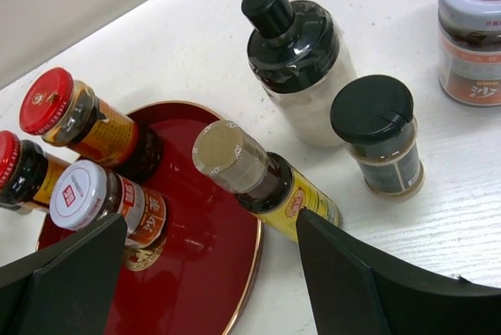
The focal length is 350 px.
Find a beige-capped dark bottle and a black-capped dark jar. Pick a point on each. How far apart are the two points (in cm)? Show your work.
Beige-capped dark bottle: pixel (269, 188), depth ≈ 18.1 cm
Black-capped dark jar: pixel (375, 122), depth ≈ 17.4 cm
Offset in the image plane ≈ 6.2 cm
Depth offset = 18.1 − 17.4 = 0.7 cm
Total distance = √(offset in the image plane² + depth offset²) = √(6.2² + 0.7²) = 6.2 cm
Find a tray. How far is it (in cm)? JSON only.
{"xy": [182, 292], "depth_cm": 31.8}
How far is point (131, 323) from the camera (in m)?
0.335
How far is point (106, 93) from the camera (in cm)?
51.3
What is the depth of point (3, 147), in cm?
31.1
